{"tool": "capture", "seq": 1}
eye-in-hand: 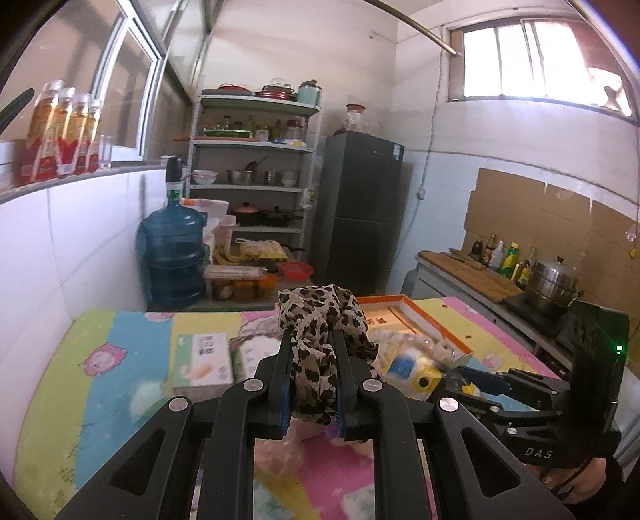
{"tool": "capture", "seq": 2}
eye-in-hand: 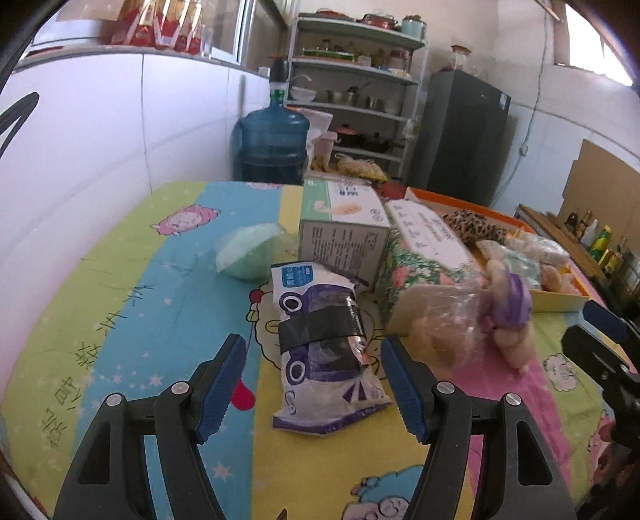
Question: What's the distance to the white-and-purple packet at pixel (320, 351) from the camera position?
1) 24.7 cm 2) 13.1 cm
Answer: 2

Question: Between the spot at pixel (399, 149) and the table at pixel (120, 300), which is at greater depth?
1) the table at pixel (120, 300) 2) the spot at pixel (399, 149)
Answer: 2

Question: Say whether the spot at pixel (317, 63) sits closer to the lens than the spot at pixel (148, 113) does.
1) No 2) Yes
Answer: 1

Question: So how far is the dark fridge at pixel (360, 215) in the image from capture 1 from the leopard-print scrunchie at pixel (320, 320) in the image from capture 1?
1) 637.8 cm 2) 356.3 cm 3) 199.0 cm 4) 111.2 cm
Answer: 3

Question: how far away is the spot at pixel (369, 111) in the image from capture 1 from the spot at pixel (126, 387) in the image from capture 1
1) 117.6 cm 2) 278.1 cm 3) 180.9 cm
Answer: 2

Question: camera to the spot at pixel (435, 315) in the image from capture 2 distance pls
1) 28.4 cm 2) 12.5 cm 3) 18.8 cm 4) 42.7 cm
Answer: 2

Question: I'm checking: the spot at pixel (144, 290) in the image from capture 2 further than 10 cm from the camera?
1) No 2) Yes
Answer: 2

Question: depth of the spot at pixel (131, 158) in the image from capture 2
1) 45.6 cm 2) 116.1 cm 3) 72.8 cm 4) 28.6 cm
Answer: 4

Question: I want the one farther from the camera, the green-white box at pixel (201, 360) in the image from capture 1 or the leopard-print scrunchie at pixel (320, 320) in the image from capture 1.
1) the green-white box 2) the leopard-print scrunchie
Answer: 1

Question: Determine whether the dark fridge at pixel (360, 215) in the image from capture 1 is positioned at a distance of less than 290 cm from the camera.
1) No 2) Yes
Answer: 2

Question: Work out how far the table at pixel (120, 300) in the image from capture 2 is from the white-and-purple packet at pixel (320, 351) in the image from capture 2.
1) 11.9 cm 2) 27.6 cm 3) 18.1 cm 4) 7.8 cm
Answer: 3

